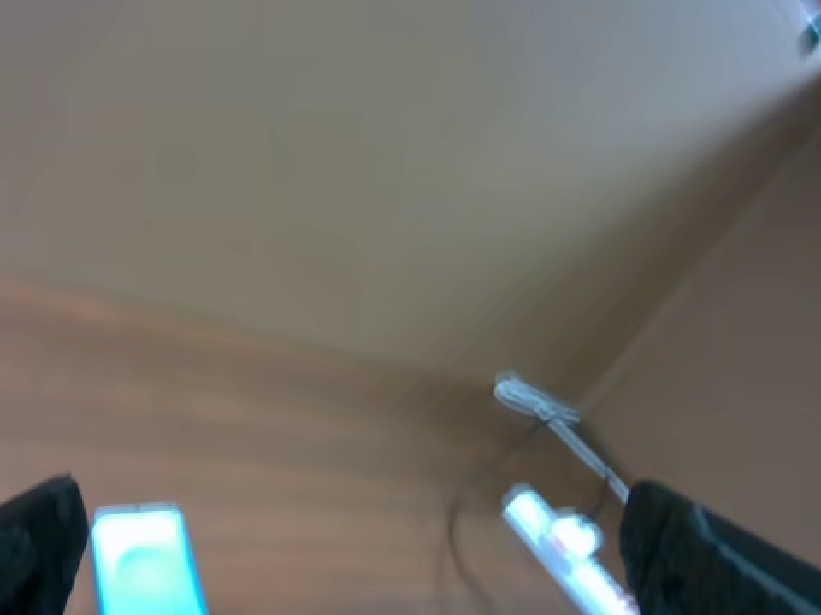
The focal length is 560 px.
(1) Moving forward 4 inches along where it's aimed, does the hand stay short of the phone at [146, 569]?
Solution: Yes
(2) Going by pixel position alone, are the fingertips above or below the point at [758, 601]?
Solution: Above
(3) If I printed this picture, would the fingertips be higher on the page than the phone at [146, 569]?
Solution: Yes
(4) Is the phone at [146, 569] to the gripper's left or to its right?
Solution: Left
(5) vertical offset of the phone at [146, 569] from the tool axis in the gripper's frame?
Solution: Down by 10.8 inches
